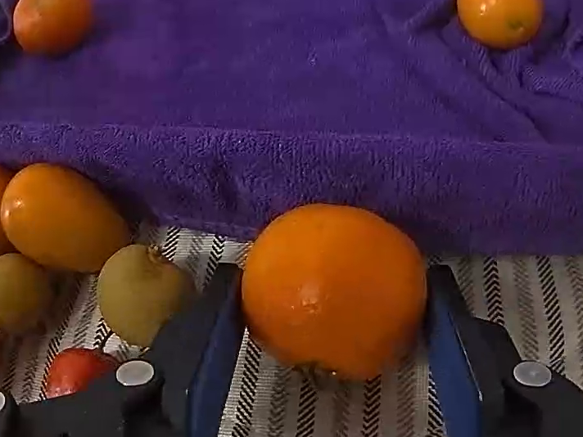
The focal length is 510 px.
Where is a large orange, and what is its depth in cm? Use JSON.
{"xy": [334, 289], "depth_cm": 9.6}
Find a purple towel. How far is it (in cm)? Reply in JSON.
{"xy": [283, 50], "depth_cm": 19.3}
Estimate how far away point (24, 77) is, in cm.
20.9
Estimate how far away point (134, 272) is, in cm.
11.9
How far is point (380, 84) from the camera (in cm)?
17.4
